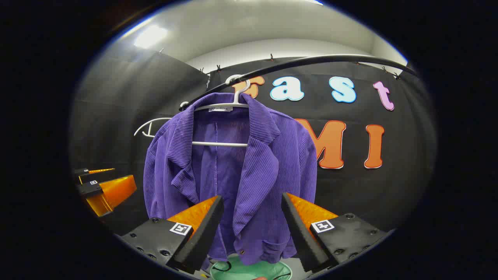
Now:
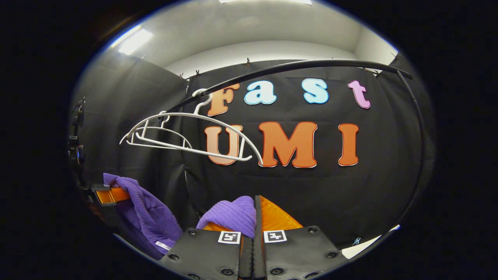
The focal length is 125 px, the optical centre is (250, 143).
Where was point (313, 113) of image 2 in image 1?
[341, 112]
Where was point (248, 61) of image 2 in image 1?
[271, 57]
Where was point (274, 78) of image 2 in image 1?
[300, 75]
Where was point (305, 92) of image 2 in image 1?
[333, 90]
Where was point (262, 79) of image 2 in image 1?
[289, 75]
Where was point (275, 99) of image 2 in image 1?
[303, 96]
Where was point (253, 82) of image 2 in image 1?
[279, 77]
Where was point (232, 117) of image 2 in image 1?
hidden
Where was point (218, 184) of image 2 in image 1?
hidden
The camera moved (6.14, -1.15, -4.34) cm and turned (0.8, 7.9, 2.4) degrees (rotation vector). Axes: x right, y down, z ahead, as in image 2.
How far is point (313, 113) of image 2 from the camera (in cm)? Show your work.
Match in image 1: (341, 112)
Lens distortion: too large to triangulate
Depth by eye ≈ 75.3 cm
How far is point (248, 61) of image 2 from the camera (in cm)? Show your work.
Match in image 1: (271, 57)
Lens distortion: too large to triangulate
Depth by eye ≈ 100.3 cm
